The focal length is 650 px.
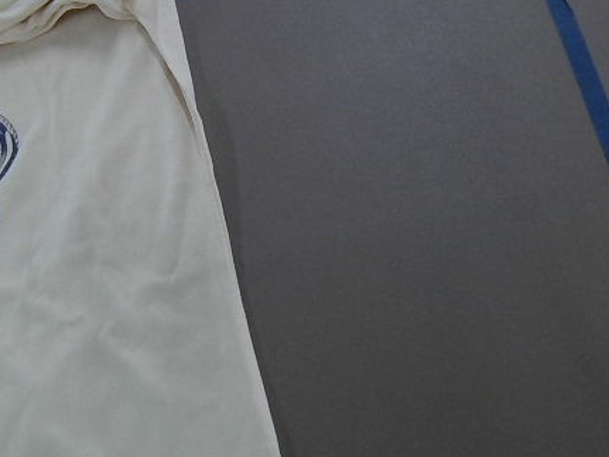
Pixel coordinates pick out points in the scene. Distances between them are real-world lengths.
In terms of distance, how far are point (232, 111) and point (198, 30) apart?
0.05m

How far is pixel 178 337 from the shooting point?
28.8cm

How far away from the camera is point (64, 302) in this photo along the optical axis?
0.30 meters

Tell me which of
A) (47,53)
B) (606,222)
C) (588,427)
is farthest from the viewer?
(47,53)

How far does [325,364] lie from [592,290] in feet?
0.37

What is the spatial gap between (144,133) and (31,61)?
3.40 inches

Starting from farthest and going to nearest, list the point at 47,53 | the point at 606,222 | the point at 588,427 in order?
the point at 47,53 → the point at 606,222 → the point at 588,427

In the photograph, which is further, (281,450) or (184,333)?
(184,333)

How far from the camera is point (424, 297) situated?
0.28 m

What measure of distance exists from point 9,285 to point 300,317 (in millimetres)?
142

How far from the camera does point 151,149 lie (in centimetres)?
32.3

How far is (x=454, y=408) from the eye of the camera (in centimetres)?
26.5

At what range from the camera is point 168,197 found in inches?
12.32

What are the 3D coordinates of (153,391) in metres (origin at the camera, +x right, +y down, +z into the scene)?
(-0.066, 0.071, 0.280)

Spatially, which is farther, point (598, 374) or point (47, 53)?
point (47, 53)

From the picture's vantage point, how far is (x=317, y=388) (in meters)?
0.28

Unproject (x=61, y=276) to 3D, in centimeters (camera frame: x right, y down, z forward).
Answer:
(-11.6, 2.3, 30.5)

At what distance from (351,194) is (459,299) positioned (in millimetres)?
67

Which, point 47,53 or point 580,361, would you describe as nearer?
point 580,361

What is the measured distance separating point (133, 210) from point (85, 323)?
0.191 feet

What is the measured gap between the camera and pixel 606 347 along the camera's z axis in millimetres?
266

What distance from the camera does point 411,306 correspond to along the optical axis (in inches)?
11.08

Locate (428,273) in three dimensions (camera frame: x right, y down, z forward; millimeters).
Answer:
(53, 20, 285)
